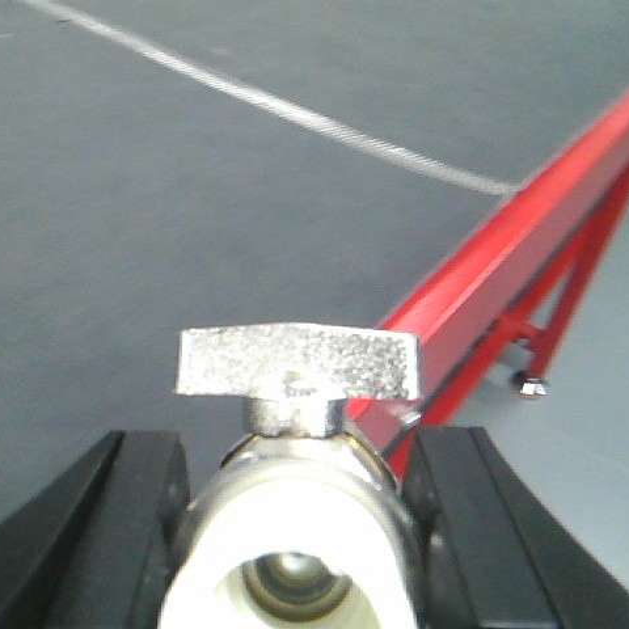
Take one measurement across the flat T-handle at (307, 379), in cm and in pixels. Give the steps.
True span ≈ 4.5 cm
Opposite edges: (178, 379), (419, 379)
Span in the image = 419 − 178 = 241 px
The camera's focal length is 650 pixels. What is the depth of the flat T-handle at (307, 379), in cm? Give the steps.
Distance from the camera = focal length × true span / span in the image = 650 × 4.5 / 241 = 12.1 cm
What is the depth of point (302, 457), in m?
0.103
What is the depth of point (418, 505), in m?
0.098
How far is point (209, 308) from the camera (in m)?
0.484
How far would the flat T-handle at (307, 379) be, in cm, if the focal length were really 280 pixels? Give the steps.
Distance from the camera = focal length × true span / span in the image = 280 × 4.5 / 241 = 5.2 cm
